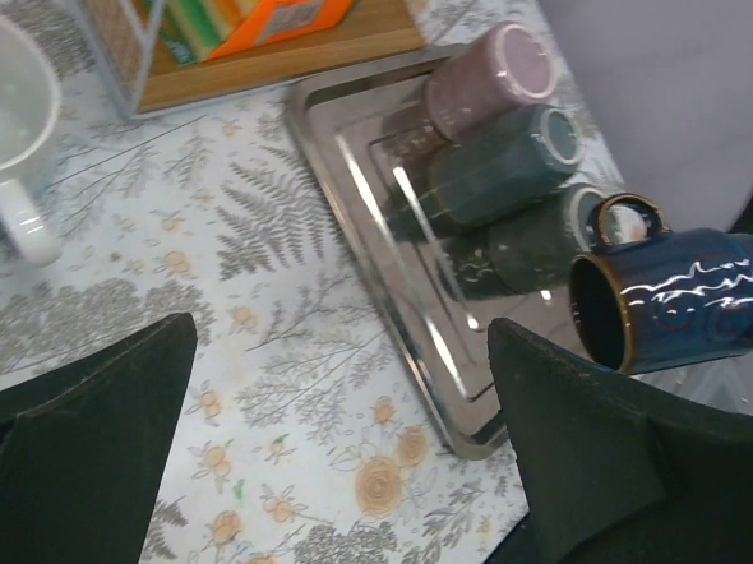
From the end effector fingertips to the pale mug at (1, 82) it is 0.251 m.
